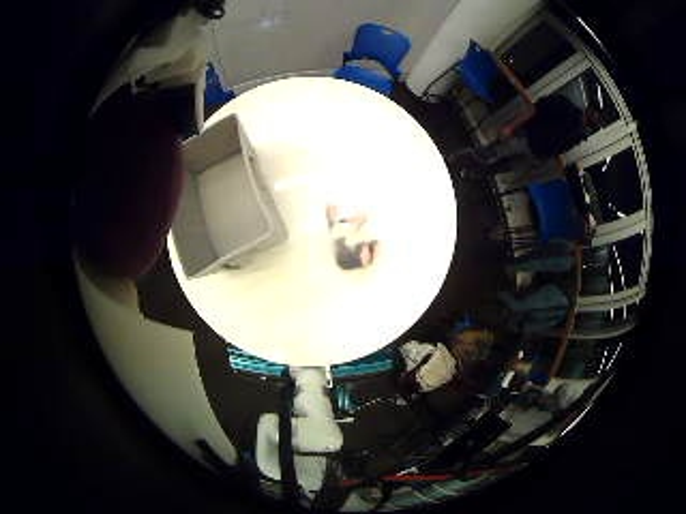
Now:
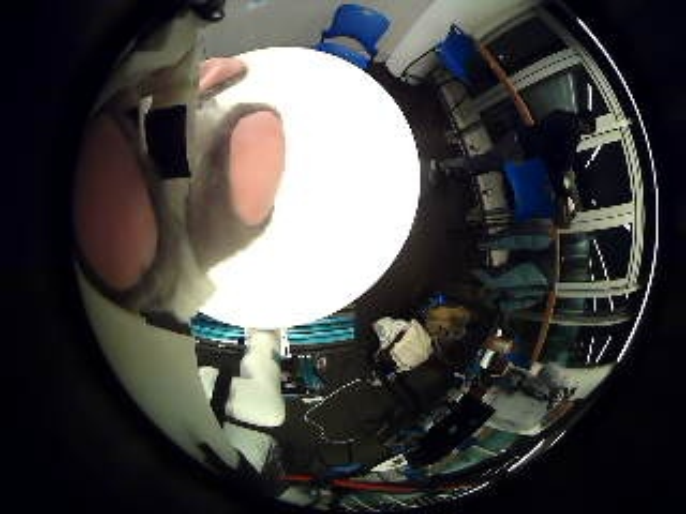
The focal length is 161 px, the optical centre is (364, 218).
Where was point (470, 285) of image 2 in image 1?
[494, 306]
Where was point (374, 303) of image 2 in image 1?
hidden
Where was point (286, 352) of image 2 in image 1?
[328, 383]
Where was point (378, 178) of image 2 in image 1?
[419, 223]
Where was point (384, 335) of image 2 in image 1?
[411, 358]
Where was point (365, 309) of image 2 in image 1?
hidden
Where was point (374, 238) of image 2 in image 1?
[416, 282]
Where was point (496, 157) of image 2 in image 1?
[521, 179]
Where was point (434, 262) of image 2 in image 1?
[460, 285]
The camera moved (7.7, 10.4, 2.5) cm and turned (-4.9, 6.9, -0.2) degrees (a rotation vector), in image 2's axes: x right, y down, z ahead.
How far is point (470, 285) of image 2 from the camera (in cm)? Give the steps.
In image 1: (494, 306)
Lens distortion: too large to triangulate
Estimated depth ≈ 178.0 cm
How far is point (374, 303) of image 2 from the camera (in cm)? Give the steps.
In image 1: hidden, so can't triangulate
Estimated depth ≈ 126.0 cm
